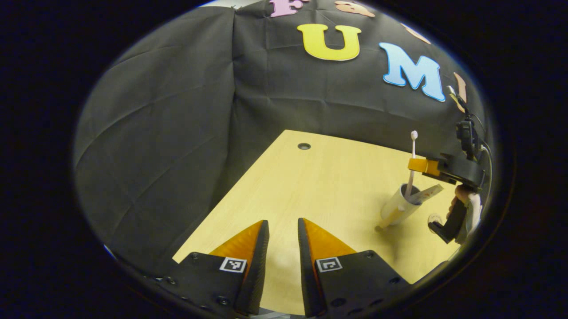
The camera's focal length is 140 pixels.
What distance is there between the pale wooden desk at (328, 186) and the white cup at (396, 207)? In centimeters, please.

22.6

If you measured from the camera, would the white cup at (396, 207) or the pale wooden desk at (328, 186) be closer?

white cup

Quick check: how far is point (377, 216) from point (179, 184)? In centimeters, please.

89.2

Which of the two, point (258, 120) or point (294, 210), is further from the camera?

point (258, 120)

Compute the depth of point (179, 184) in camera coordinates. In centimeters, please.

61.3

Please tell me whether point (243, 205) or point (364, 70) is farther from the camera.

point (364, 70)

Any idea how far point (243, 205) is from point (318, 174)? In centimeters, please.

27.3

